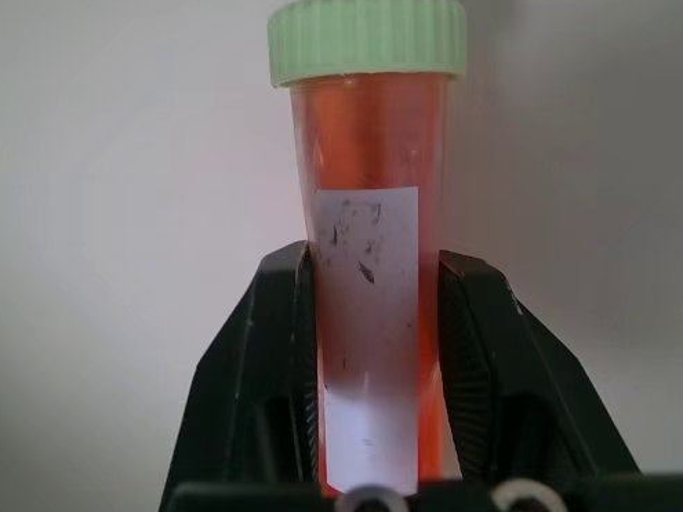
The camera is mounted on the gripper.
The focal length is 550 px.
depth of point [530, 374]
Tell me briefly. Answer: Somewhere near 6.7cm.
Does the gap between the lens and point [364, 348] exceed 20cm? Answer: no
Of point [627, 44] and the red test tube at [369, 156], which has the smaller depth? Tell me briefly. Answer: Should be the red test tube at [369, 156].
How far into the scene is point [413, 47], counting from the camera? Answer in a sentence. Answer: The depth is 7.6cm.
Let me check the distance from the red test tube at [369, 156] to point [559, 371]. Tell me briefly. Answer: About 3.9cm apart.
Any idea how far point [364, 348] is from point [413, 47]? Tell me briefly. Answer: Around 4.7cm, point to point.
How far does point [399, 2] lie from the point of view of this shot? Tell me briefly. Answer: Roughly 7.4cm.
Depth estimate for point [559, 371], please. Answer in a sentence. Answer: I'd estimate 6.8cm.
